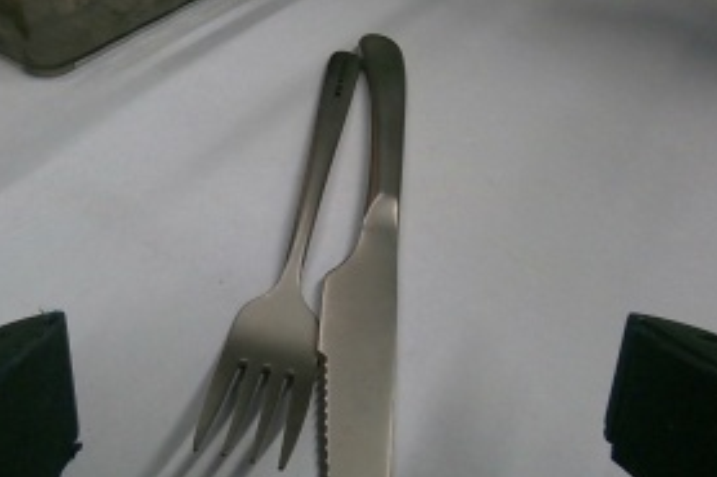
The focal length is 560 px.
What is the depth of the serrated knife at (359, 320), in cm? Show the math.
Physical size ≈ 2.0 cm
Opposite edges: (320, 319), (395, 322)
Size in the image = √((395 - 320)² + (322 - 319)²) = 75 px
Depth = focal length × physical size / size in the image = 560 × 2.0 / 75 = 14.9 cm
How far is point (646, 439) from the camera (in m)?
0.081
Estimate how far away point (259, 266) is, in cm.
16.2
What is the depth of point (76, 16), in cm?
19.8
